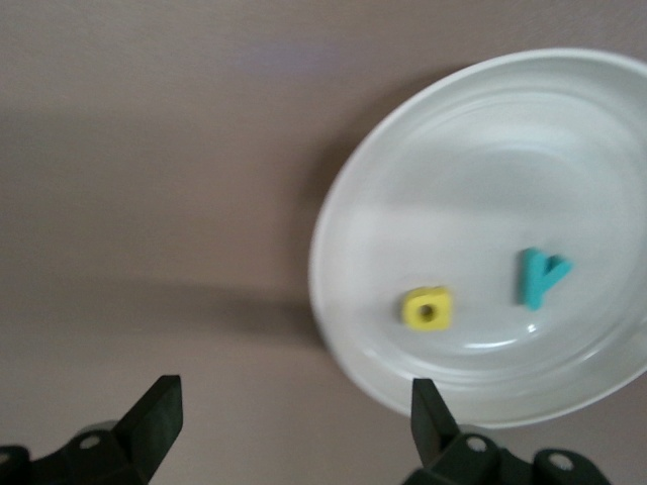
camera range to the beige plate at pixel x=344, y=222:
18.9 cm
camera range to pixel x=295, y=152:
19.1 cm
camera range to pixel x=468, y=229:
20.2 cm
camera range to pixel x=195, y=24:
17.1 cm
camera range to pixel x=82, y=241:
20.9 cm
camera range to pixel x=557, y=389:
22.5 cm
